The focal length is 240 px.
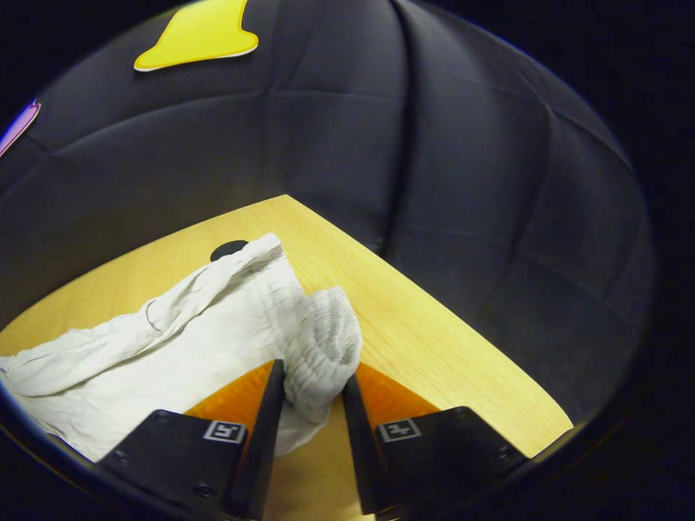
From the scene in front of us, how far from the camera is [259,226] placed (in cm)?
32.4

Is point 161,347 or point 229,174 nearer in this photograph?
point 161,347

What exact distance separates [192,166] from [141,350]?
0.30 meters

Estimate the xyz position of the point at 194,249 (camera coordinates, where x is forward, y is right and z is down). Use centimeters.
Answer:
(27.9, -21.7, -2.0)

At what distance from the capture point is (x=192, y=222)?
13.38 inches

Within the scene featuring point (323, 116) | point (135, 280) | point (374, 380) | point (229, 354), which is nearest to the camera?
point (374, 380)

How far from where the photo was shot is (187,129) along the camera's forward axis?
0.706ft

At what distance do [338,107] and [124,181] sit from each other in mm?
350

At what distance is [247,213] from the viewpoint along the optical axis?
362mm

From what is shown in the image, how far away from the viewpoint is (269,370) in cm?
11.1

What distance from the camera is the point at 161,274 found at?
22.8 centimetres

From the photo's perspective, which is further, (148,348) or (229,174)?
(229,174)

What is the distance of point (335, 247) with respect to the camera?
28.0 centimetres

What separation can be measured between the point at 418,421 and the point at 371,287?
0.535 feet

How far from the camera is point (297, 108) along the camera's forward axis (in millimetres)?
267

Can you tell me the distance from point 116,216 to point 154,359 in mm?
290

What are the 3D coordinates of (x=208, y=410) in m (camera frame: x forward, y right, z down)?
(0.063, -0.053, 0.071)

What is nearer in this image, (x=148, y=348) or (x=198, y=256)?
(x=148, y=348)

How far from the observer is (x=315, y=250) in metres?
0.28

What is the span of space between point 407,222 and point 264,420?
0.40 m

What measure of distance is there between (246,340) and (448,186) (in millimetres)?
373

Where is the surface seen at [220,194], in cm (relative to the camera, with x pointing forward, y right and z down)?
(33.8, -21.2, -13.2)

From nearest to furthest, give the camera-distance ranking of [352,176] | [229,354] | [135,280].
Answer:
[229,354], [135,280], [352,176]
